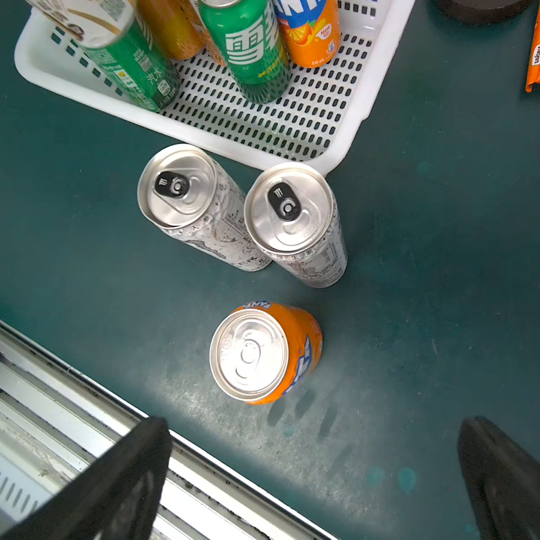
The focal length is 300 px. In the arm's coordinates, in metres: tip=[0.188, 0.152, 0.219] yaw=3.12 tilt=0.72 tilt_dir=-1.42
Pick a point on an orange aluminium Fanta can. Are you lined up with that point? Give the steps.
Orange aluminium Fanta can: pixel (267, 340)
Where the gripper would land if it went straight down: (339, 375)
Offset right in the picture ≈ -0.042 m
Offset up in the picture ≈ 0.028 m
Picture right, in the arm's axes = (cos(yaw), sin(yaw)) = (cos(3.12), sin(3.12)) = (-1.000, 0.022)
Picture up, in the arm's axes = (-sin(yaw), cos(yaw)) = (-0.022, -1.000)
Move = offset right · picture right + offset up · picture up = -0.042 · (-1.000, 0.022) + 0.028 · (-0.022, -1.000) = (0.041, -0.029) m
New position = tip + move = (0.188, 0.152) + (0.041, -0.029) = (0.229, 0.123) m
Distance to move = √(0.041² + (-0.029)²) = 0.050 m
Lined up (within 0.02 m)? 0.050 ≥ 0.02, so no
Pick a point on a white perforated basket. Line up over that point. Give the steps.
White perforated basket: pixel (300, 128)
Where the gripper would land if it went straight down: (339, 375)
Offset right in the picture ≈ -0.042 m
Offset up in the picture ≈ 0.256 m
Picture right, in the arm's axes = (cos(yaw), sin(yaw)) = (cos(3.12), sin(3.12)) = (-1.000, 0.022)
Picture up, in the arm's axes = (-sin(yaw), cos(yaw)) = (-0.022, -1.000)
Move = offset right · picture right + offset up · picture up = -0.042 · (-1.000, 0.022) + 0.256 · (-0.022, -1.000) = (0.036, -0.257) m
New position = tip + move = (0.188, 0.152) + (0.036, -0.257) = (0.224, -0.105) m
Distance to move = √(0.036² + (-0.257)²) = 0.260 m
Lined up already (within 0.02 m)? 0.260 ≥ 0.02, so no
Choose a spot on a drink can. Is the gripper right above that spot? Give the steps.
Drink can: pixel (189, 197)
Where the gripper would land if it went straight down: (339, 375)
Offset right in the picture ≈ -0.087 m
Offset up in the picture ≈ 0.110 m
Picture right, in the arm's axes = (cos(yaw), sin(yaw)) = (cos(3.12), sin(3.12)) = (-1.000, 0.022)
Picture up, in the arm's axes = (-sin(yaw), cos(yaw)) = (-0.022, -1.000)
Move = offset right · picture right + offset up · picture up = -0.087 · (-1.000, 0.022) + 0.110 · (-0.022, -1.000) = (0.085, -0.112) m
New position = tip + move = (0.188, 0.152) + (0.085, -0.112) = (0.273, 0.040) m
Distance to move = √(0.085² + (-0.112)²) = 0.141 m
Lined up (within 0.02 m)? 0.141 ≥ 0.02, so no
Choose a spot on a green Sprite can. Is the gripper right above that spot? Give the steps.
Green Sprite can: pixel (240, 23)
Where the gripper would land if it went straight down: (339, 375)
Offset right in the picture ≈ -0.078 m
Offset up in the picture ≈ 0.280 m
Picture right, in the arm's axes = (cos(yaw), sin(yaw)) = (cos(3.12), sin(3.12)) = (-1.000, 0.022)
Picture up, in the arm's axes = (-sin(yaw), cos(yaw)) = (-0.022, -1.000)
Move = offset right · picture right + offset up · picture up = -0.078 · (-1.000, 0.022) + 0.280 · (-0.022, -1.000) = (0.072, -0.282) m
New position = tip + move = (0.188, 0.152) + (0.072, -0.282) = (0.260, -0.130) m
Distance to move = √(0.072² + (-0.282)²) = 0.291 m
Lined up (within 0.02 m)? 0.291 ≥ 0.02, so no
